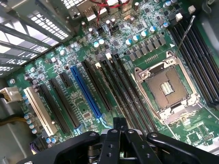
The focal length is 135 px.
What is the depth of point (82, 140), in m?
0.095
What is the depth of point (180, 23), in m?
0.200
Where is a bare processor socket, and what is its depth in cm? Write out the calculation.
Location: (166, 87)
Edge pixels: (154, 65), (181, 114)
Size in pixels = √((181 − 154)² + (114 − 65)²) = 56 px
Physical size ≈ 8.6 cm
Distance = focal length × physical size / size in pixels = 135 × 8.6 / 56 = 20.7 cm
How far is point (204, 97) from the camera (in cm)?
20.9
